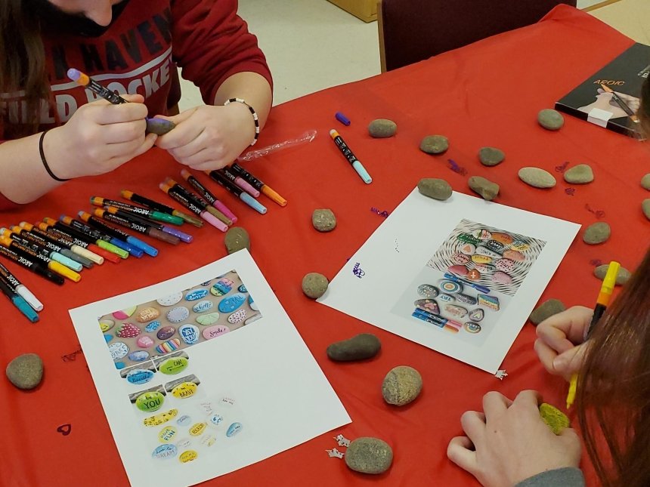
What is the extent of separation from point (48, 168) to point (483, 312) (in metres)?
0.64

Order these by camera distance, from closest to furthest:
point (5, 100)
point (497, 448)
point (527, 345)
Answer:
point (497, 448) < point (527, 345) < point (5, 100)

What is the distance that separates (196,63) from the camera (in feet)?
3.87

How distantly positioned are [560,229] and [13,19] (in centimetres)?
84

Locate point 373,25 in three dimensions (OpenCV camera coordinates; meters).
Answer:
(0.23, -1.01, 2.89)

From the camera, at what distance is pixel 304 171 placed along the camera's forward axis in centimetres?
105

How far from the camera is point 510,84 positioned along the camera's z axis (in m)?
1.23

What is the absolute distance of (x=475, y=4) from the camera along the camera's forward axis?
1.42m

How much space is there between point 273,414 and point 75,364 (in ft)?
0.85

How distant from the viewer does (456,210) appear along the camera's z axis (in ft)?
3.19

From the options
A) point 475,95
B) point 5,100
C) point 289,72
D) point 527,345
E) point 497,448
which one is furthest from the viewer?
point 289,72

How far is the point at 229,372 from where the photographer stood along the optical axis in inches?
29.6

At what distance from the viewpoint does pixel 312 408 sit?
712 mm

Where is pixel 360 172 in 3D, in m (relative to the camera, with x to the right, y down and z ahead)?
(0.06, -0.12, 1.03)

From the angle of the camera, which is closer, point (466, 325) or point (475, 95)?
point (466, 325)

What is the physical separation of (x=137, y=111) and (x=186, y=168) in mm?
204

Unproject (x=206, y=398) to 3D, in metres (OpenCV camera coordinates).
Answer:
(-0.14, 0.18, 0.73)

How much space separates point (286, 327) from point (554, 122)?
2.10ft

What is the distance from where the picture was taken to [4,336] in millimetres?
801

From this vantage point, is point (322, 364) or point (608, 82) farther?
point (608, 82)

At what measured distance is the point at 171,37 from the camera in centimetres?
116
